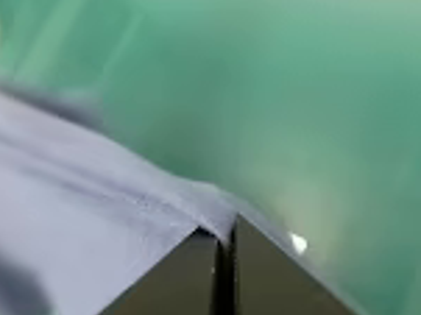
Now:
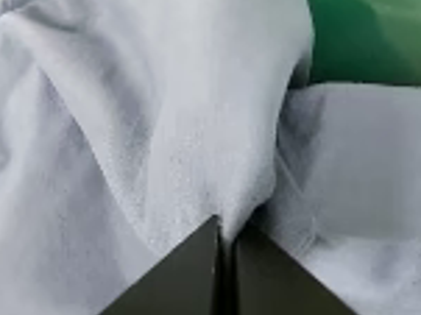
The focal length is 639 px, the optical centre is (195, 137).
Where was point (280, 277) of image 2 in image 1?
on the gripper
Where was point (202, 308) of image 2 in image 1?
on the gripper
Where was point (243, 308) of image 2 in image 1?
on the gripper
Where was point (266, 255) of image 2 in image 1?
on the gripper
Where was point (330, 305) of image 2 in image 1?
on the gripper
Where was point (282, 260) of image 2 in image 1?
on the gripper
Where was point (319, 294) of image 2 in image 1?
on the gripper
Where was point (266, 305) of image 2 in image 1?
on the gripper
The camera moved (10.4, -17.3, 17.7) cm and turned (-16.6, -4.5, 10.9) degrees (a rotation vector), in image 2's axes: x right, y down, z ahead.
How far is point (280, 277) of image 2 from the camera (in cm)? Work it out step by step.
Match in image 1: it moves with the camera, so can't triangulate
Estimated depth ~ 12.7 cm
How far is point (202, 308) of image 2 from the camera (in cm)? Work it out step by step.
Match in image 1: it moves with the camera, so can't triangulate
Estimated depth ~ 11.3 cm
